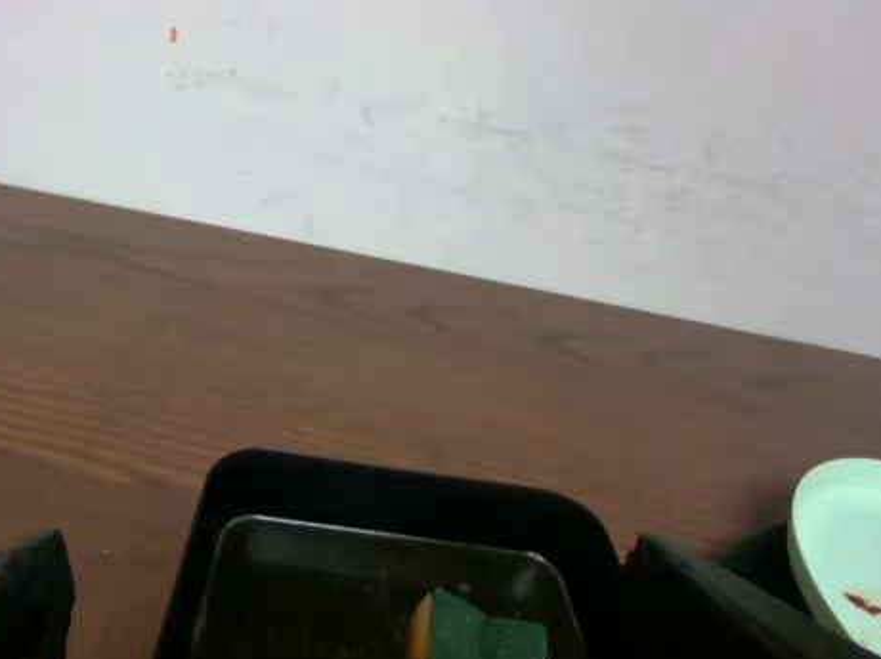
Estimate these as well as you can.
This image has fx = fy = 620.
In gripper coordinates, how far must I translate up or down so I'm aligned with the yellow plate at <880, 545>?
Down 17.9 centimeters.

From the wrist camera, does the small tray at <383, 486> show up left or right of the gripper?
Right.

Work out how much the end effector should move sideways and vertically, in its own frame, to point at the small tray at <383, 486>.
Right 1.7 centimeters; down 12.4 centimeters.

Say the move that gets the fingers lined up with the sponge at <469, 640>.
Right 4.6 centimeters; down 13.2 centimeters.

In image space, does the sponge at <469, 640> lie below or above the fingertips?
Below.

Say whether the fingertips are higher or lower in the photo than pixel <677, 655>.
Higher.

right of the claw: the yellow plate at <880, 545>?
Yes.

